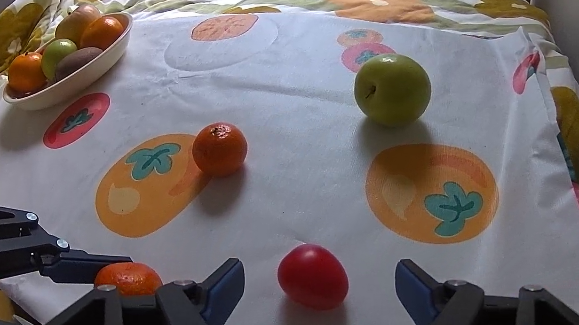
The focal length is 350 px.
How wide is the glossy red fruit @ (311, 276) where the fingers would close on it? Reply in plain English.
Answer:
To fit around the glossy red fruit @ (311, 276), the fingers should spread 0.036 metres.
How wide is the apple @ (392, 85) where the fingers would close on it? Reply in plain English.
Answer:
To fit around the apple @ (392, 85), the fingers should spread 0.054 metres.
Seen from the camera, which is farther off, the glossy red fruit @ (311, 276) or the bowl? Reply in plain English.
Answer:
Of the glossy red fruit @ (311, 276) and the bowl, the camera is farther from the bowl.
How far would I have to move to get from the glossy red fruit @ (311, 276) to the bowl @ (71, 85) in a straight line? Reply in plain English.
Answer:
The straight-line distance between the glossy red fruit @ (311, 276) and the bowl @ (71, 85) is 0.327 metres.
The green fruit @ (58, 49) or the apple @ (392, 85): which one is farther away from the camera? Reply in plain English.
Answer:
For the green fruit @ (58, 49) versus the apple @ (392, 85), the deeper object is the green fruit.
